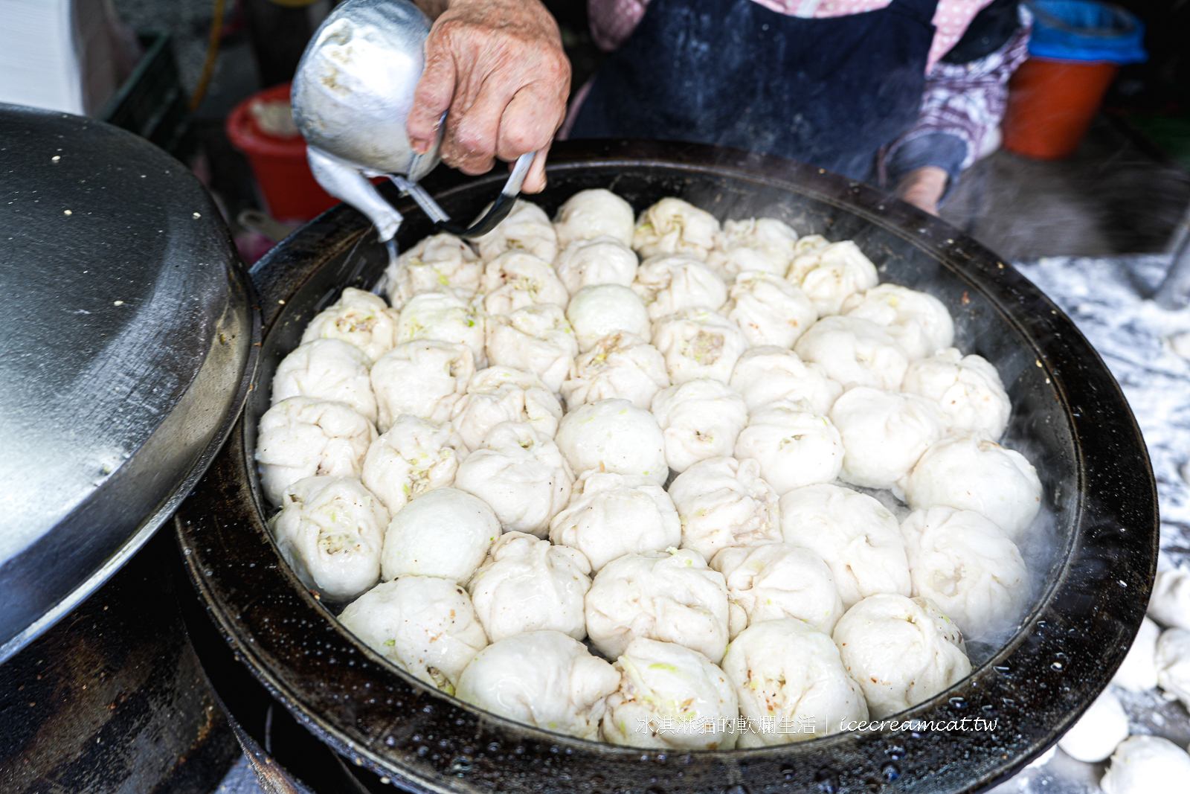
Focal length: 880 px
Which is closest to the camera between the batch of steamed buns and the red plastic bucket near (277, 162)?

batch of steamed buns

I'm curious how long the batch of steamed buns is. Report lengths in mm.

458

